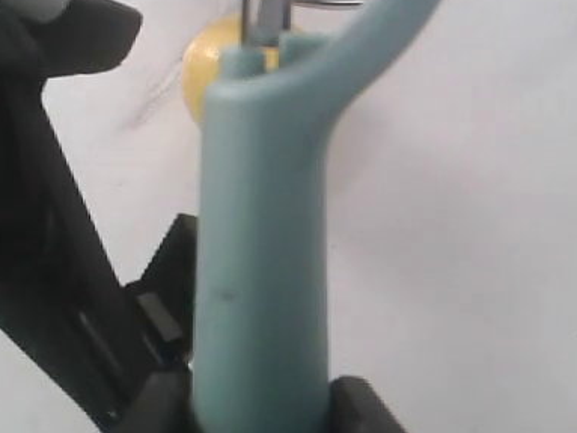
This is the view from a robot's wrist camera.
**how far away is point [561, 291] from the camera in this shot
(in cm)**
32.3 centimetres

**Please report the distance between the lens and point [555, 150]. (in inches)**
13.0 inches

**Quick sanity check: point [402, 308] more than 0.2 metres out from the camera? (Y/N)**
Y

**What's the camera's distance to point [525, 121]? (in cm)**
33.2 centimetres

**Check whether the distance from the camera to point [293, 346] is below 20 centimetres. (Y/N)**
Y

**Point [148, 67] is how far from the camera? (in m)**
0.346 metres

